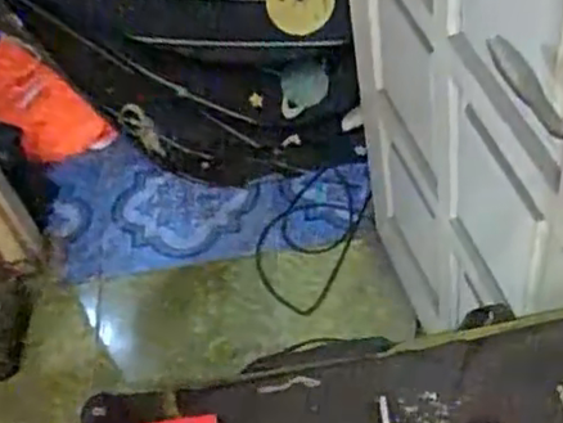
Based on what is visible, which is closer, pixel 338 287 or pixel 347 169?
pixel 338 287

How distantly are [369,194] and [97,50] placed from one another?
63.7cm

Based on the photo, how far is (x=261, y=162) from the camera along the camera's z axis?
76.47 inches

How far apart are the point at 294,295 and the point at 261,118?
1.431ft

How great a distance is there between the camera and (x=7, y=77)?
225.2 cm

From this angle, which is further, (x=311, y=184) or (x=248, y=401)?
(x=311, y=184)

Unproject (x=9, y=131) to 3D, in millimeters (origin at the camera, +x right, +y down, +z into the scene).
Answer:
(-596, -167, 1896)

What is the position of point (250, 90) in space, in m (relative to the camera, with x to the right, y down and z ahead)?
(-0.064, -0.259, 1.827)

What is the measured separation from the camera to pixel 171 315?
1.734m

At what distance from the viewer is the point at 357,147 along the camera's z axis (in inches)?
70.20

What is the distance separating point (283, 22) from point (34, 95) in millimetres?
888

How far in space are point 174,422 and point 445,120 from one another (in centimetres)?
59.7

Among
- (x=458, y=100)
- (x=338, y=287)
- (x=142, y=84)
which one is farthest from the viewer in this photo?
(x=142, y=84)

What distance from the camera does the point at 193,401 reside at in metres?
0.657

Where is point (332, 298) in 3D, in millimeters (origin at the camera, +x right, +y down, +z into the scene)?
(105, 180, 1626)

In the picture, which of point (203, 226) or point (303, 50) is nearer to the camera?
point (303, 50)

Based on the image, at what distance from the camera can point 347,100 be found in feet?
5.698

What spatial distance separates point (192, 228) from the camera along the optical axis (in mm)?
1849

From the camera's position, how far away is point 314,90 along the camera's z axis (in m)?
1.752

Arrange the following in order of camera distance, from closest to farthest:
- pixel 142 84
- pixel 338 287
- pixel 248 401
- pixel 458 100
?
pixel 248 401 → pixel 458 100 → pixel 338 287 → pixel 142 84

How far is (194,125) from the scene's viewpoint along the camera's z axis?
1.923 metres

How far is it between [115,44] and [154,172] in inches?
12.42

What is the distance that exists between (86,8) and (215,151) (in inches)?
16.96
